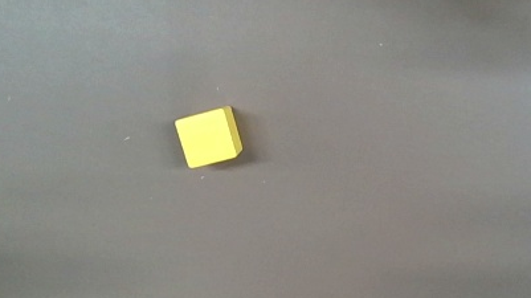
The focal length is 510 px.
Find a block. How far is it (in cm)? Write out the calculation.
Position in the image: (211, 139)
Opposite edges: (182, 145), (237, 130)
Apparent size = √((237 - 182)² + (145 - 130)²) = 57 px
True size ≈ 5.5 cm
Depth = focal length · true size / apparent size = 510 · 5.5 / 57 = 49.2 cm
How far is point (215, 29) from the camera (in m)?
0.519
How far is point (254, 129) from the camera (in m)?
0.541
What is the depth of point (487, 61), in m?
0.520
